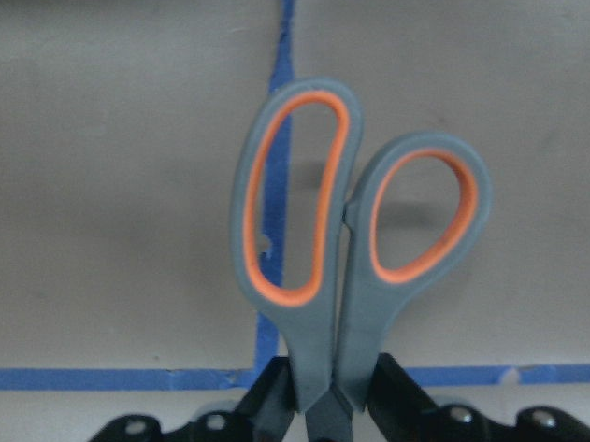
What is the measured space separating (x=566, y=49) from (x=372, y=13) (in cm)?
8.3

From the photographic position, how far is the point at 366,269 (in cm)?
13.0

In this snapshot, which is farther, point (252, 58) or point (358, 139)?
point (252, 58)

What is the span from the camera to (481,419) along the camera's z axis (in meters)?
0.106

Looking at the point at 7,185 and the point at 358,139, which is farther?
the point at 7,185

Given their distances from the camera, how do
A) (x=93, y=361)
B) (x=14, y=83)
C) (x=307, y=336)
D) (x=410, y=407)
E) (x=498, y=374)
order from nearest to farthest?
(x=410, y=407) < (x=307, y=336) < (x=14, y=83) < (x=93, y=361) < (x=498, y=374)

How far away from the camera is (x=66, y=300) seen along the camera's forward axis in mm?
175

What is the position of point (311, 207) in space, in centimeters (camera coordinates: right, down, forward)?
(0.7, -0.5, 17.8)

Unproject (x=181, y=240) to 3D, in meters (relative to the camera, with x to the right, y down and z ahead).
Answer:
(-0.046, 0.008, 0.175)

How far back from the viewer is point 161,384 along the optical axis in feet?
0.608

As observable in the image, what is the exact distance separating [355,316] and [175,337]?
8.7 cm

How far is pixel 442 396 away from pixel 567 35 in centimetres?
16.4

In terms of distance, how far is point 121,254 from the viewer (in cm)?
17.4

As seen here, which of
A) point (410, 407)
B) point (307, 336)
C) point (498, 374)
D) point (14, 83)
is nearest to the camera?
point (410, 407)

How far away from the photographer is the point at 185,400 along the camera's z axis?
18.8cm

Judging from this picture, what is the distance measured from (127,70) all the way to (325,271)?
0.348 ft

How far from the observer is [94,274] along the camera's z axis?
174 mm

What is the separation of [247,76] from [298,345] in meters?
0.102

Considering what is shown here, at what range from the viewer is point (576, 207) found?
7.48 inches

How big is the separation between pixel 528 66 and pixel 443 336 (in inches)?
4.72

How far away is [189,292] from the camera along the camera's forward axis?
0.179 m

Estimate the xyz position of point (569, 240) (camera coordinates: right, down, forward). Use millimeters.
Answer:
(122, 9, 192)

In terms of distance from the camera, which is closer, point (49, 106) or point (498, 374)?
point (49, 106)
